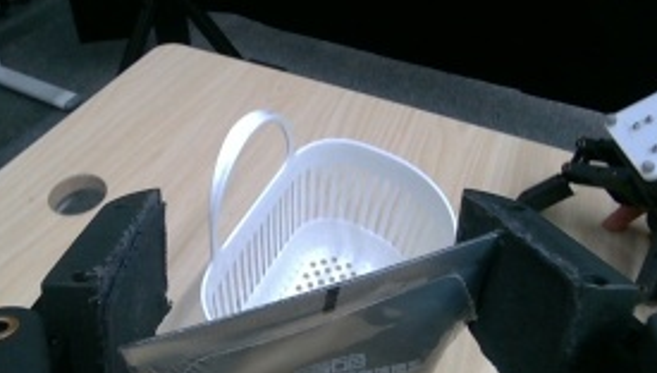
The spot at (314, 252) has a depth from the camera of 39.2 cm.
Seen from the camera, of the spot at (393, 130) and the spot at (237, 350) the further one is the spot at (393, 130).
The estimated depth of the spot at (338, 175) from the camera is 35.6 cm.
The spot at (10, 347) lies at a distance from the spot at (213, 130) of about 45.0 cm.
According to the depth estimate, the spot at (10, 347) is 5.6 cm from the camera.
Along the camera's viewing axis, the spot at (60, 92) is 152.5 cm out.
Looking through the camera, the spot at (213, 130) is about 49.4 cm away.
